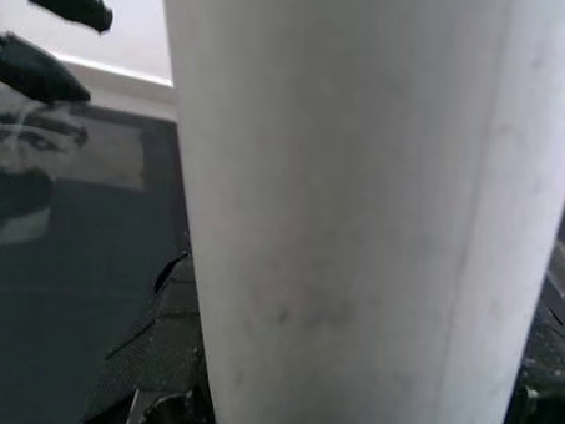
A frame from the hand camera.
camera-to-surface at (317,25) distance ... 4.1 cm
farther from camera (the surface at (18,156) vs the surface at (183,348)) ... the surface at (18,156)
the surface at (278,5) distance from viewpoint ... 4.2 cm
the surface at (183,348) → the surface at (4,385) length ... 16.3 cm
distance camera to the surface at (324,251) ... 5.0 cm
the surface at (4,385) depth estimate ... 19.2 cm
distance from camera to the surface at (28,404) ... 19.1 cm
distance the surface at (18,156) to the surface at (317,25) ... 26.5 cm
